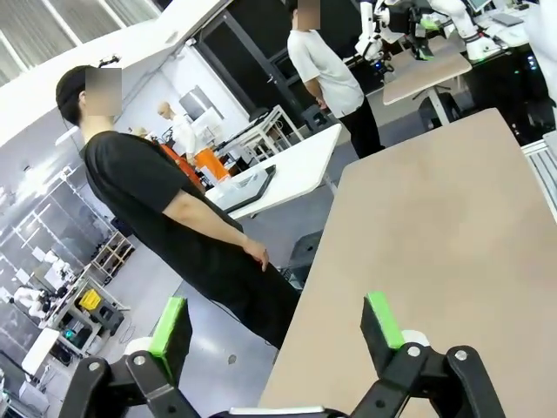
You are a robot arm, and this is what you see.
Operator: Check which of the spot at <19, 243> and the spot at <143, 173> is farther from the camera. Return JSON.
Robot: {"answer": "spot at <19, 243>"}
Operator: Check which of the spot at <300, 111> and the spot at <257, 174> is farther from the camera. Return JSON.
Robot: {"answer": "spot at <300, 111>"}
Operator: Check which of the spot at <485, 37> and the spot at <481, 235> is farther from the camera. Return JSON.
Robot: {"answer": "spot at <485, 37>"}
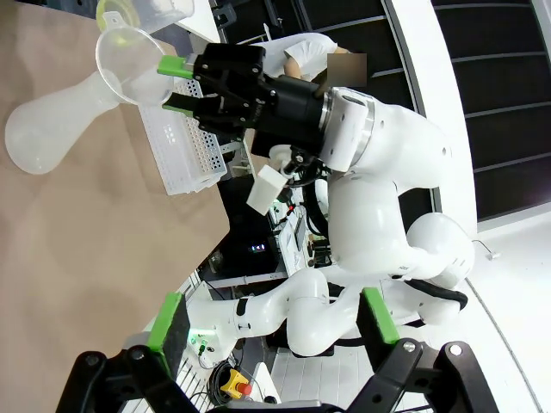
Operator: Check which of the spot at <50, 316> and the spot at <527, 149> is farther from the camera. Return JSON.
Robot: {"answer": "spot at <527, 149>"}
Operator: Check which of the spot at <173, 167> and the spot at <498, 29> is farther from the camera. Return JSON.
Robot: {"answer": "spot at <498, 29>"}
Operator: Check which of the spot at <529, 256> and the spot at <289, 116> is farther from the camera. Return JSON.
Robot: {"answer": "spot at <529, 256>"}
